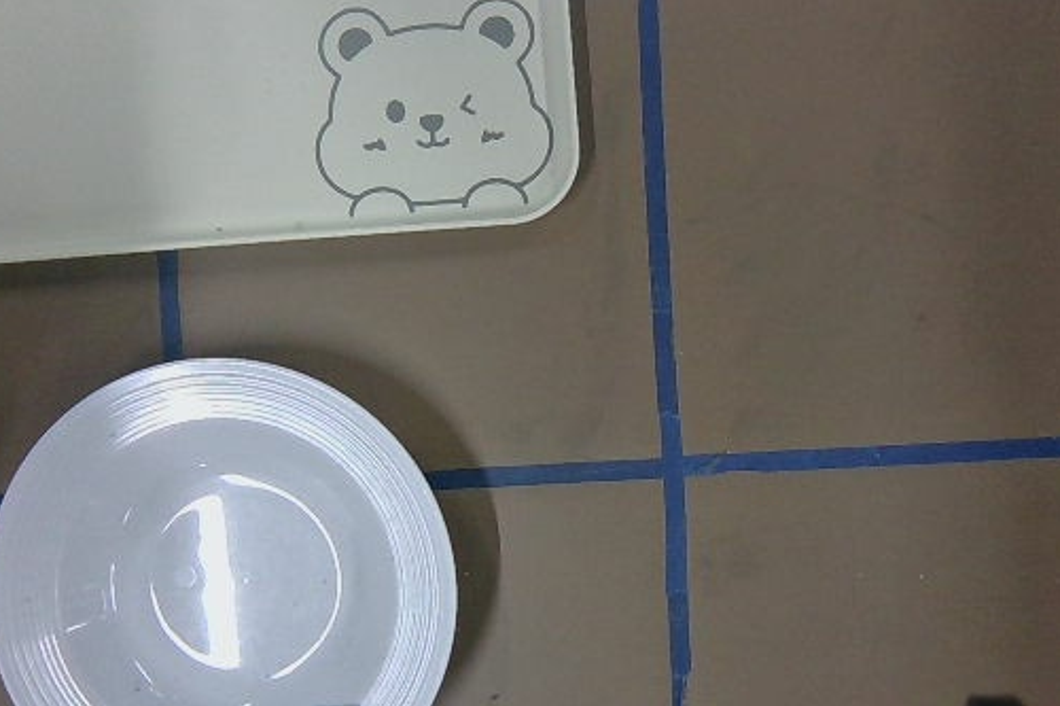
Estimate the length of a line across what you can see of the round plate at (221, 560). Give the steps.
Real size ≈ 22.2 cm
Edge pixels: (0, 671), (436, 505)
Size in pixels = √((436 − 0)² + (671 − 505)²) = 467 px
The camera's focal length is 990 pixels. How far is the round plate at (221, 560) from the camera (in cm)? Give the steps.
Distance = focal length × real size ÷ size in pixels = 990 × 22.2 ÷ 467 = 47.1 cm
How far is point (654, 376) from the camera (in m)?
0.481
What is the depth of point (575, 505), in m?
0.484
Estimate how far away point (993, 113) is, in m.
0.471
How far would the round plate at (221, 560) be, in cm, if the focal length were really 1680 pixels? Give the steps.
Distance = focal length × real size ÷ size in pixels = 1680 × 22.2 ÷ 467 = 79.9 cm
